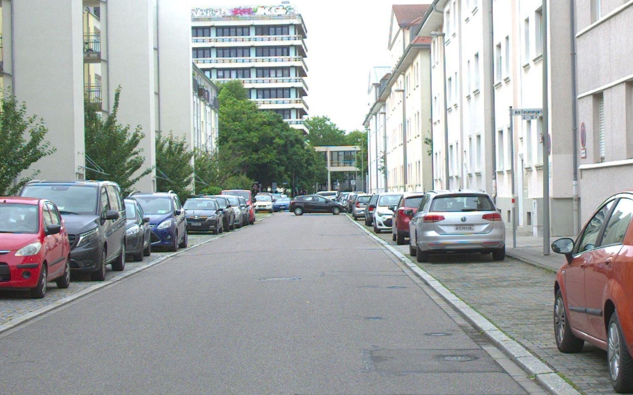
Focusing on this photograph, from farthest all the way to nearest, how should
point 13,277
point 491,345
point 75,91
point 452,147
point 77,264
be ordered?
point 452,147
point 75,91
point 77,264
point 13,277
point 491,345

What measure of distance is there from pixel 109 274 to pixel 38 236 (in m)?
4.46

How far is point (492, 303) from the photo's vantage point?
1846 cm

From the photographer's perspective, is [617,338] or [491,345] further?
[491,345]

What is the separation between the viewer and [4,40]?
57.3 metres

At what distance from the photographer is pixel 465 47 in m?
62.7

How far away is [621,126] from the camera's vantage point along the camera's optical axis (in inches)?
1146

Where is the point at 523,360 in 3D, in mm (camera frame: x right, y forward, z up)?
(1840, 12560, -1443)

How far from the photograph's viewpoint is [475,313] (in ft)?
56.9

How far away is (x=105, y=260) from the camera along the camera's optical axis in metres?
25.6

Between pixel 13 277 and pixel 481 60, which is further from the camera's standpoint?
pixel 481 60

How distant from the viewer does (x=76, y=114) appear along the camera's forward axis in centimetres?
5242

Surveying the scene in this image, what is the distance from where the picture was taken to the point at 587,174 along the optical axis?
38.3 metres

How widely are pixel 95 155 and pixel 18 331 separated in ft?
123

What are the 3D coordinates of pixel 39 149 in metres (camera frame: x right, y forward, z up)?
(-8.67, 44.43, 1.51)

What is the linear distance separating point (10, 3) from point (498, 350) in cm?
4466

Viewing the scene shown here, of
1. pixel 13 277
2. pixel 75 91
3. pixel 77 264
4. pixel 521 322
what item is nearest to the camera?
pixel 521 322

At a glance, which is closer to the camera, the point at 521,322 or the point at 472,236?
the point at 521,322

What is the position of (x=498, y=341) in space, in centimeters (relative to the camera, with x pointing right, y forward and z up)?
(184, 1432, -145)

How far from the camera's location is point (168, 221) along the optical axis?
38.4 meters

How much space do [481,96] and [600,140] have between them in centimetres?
2530

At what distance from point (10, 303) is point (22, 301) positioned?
0.46 m

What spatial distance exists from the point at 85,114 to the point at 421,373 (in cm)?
4192
